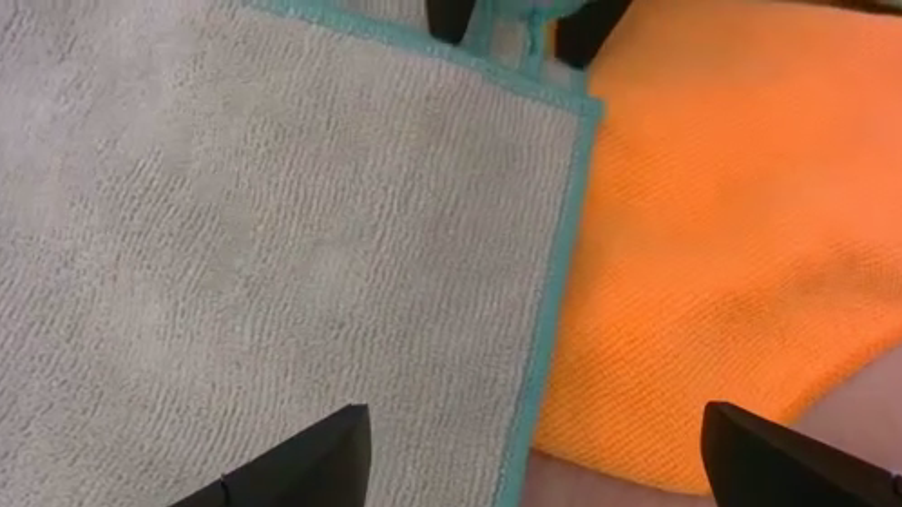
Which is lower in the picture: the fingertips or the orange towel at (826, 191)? The fingertips are lower in the picture.
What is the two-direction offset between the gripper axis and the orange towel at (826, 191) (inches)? It's 3.6 inches right and 1.4 inches up.
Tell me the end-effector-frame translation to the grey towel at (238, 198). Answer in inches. The gripper should go 3.3 inches left, 1.3 inches up and 3.1 inches forward.
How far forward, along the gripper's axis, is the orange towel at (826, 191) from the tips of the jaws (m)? Something like 0.080 meters.
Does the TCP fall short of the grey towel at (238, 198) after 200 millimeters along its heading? no
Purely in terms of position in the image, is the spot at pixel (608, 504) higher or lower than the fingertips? In the image, the spot at pixel (608, 504) appears lower than the fingertips.
